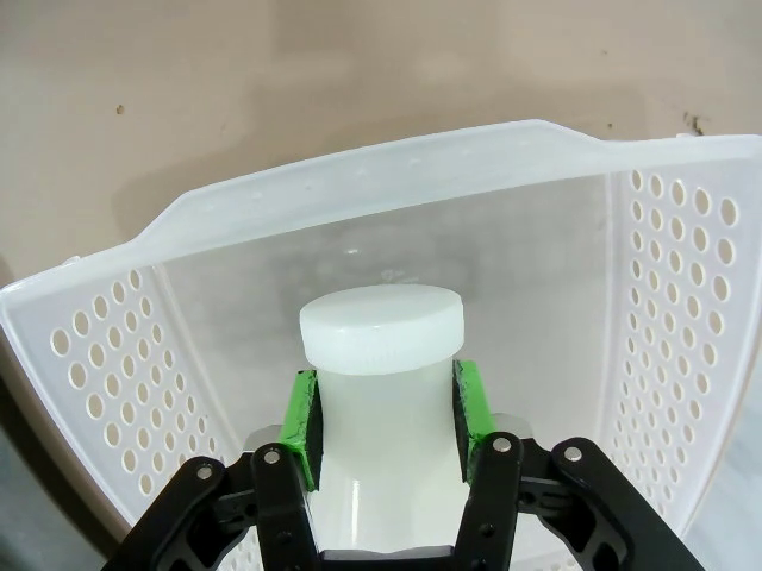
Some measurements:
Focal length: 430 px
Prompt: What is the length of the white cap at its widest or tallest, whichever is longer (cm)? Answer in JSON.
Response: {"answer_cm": 4.9}

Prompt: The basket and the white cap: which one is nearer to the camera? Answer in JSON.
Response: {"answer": "white cap"}

